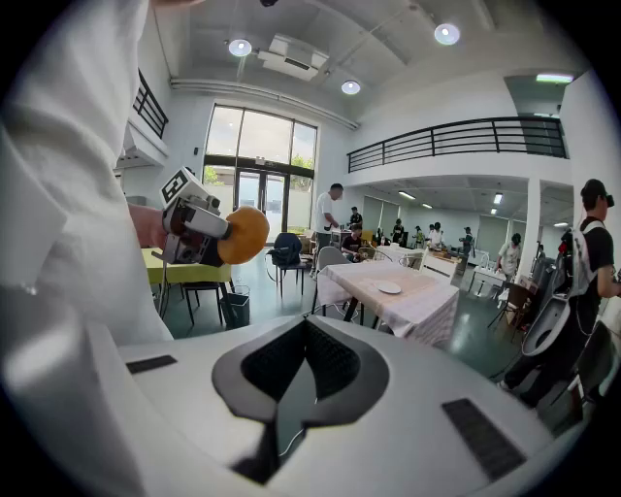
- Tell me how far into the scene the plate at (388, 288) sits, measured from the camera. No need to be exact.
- 74 cm or so.
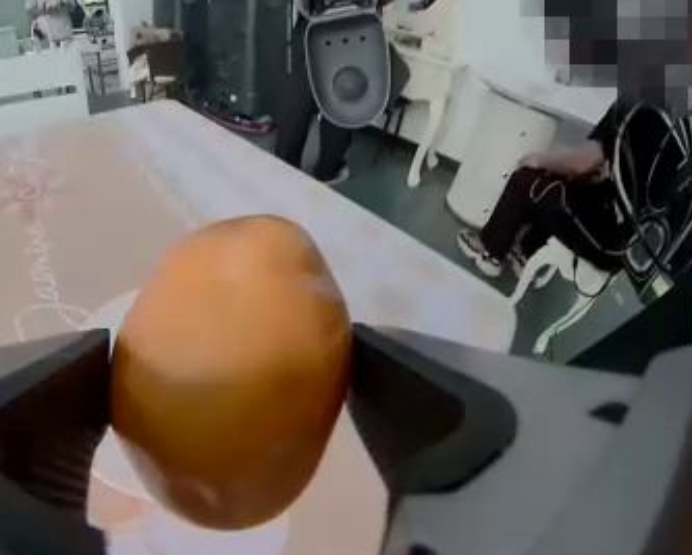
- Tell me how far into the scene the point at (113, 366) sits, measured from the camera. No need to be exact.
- 7 cm or so.
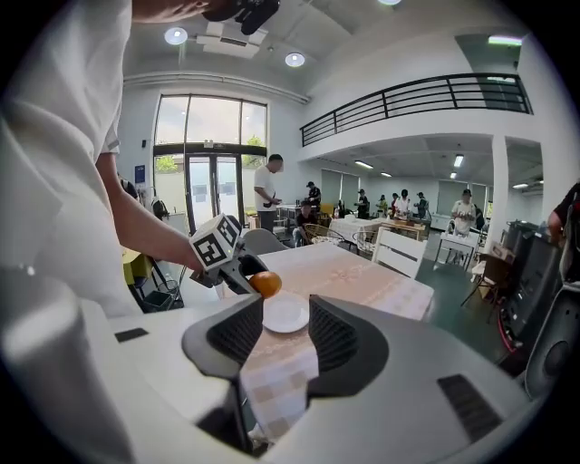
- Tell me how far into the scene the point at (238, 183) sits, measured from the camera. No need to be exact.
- 405 cm or so.
